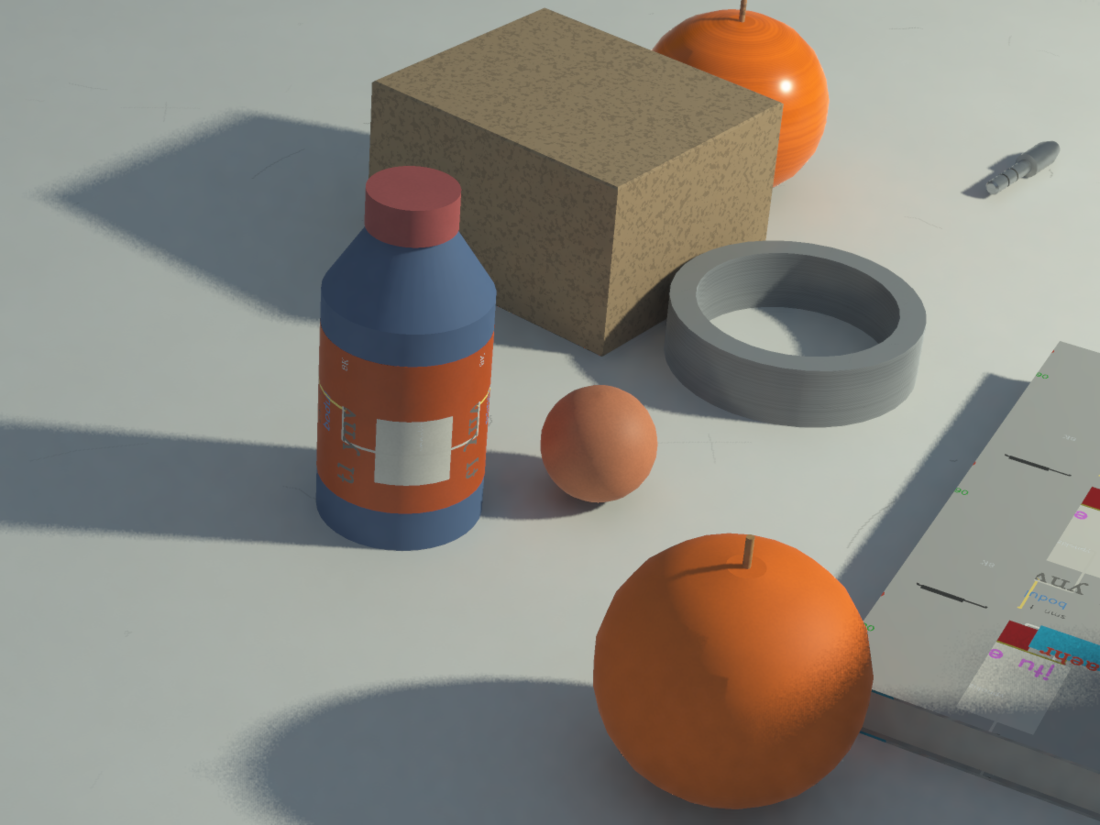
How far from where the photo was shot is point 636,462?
85.5cm

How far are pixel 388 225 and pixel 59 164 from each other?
0.997 feet

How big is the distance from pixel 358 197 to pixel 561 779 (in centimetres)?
36.3

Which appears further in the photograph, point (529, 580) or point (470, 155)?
point (470, 155)

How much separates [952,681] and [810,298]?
0.822 feet

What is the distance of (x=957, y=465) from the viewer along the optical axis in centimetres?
91.1

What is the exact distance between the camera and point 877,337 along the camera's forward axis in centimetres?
97.8

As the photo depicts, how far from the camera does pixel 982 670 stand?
0.782 m

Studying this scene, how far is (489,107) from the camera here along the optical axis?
0.965 metres

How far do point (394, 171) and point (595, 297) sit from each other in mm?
153

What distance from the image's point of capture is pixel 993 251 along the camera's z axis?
104.7 centimetres

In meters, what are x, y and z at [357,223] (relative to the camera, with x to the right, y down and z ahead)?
(-0.077, -0.076, 1.030)

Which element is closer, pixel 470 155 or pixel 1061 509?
pixel 1061 509

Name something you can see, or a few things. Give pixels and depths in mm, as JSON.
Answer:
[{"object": "box", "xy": [582, 167], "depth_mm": 929}]

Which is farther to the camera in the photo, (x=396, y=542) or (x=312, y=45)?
(x=312, y=45)

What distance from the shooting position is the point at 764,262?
98.4 cm

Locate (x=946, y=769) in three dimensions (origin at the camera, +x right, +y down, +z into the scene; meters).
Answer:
(0.119, 0.107, 0.769)

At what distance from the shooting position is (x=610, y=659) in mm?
725
